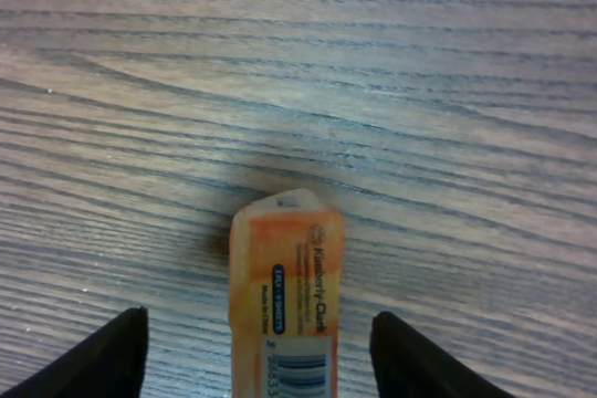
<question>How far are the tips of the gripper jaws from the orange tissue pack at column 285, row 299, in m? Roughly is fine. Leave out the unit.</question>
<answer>0.02</answer>
